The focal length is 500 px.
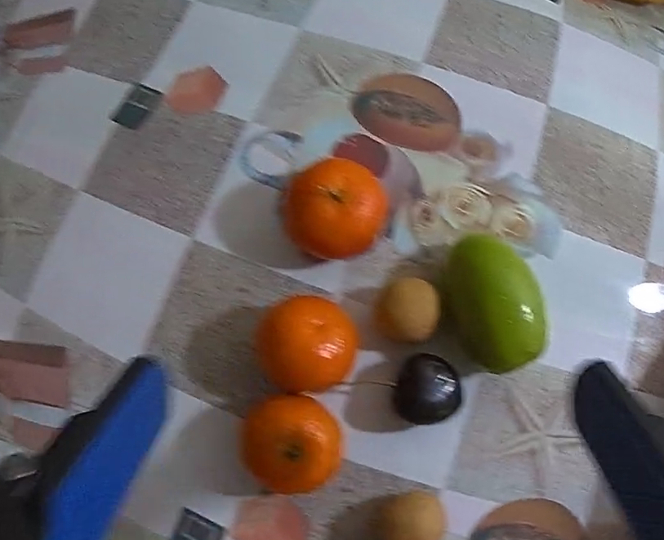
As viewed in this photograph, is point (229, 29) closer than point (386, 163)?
No

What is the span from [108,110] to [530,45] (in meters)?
0.222

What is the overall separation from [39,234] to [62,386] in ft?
0.238

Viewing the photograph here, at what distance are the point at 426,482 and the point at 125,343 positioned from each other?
133mm

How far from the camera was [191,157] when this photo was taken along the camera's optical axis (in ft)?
0.719

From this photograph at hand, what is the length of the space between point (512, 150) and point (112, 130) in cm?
19.3

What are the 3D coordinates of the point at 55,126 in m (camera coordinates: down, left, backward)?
(-0.071, 0.146, -0.226)

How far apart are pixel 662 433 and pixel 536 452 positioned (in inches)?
4.69

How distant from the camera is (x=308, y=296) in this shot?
0.177m

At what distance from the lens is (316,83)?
0.228m

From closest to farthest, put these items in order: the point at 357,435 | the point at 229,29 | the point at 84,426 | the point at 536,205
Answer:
the point at 84,426 < the point at 357,435 < the point at 536,205 < the point at 229,29

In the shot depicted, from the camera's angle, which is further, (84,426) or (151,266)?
(151,266)

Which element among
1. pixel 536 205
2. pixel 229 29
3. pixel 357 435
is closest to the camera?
pixel 357 435

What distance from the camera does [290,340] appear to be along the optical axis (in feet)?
0.549

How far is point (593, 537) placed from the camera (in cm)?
17.1

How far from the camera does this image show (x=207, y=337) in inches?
7.79

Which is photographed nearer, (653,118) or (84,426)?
(84,426)

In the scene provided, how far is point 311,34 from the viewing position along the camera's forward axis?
0.770 ft

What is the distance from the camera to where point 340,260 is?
206 millimetres

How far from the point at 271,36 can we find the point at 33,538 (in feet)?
0.783

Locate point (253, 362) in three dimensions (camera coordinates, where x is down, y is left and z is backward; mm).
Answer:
(37, 31, -195)

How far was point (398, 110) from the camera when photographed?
0.223 metres

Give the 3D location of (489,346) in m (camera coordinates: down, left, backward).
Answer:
(0.028, -0.054, -0.168)
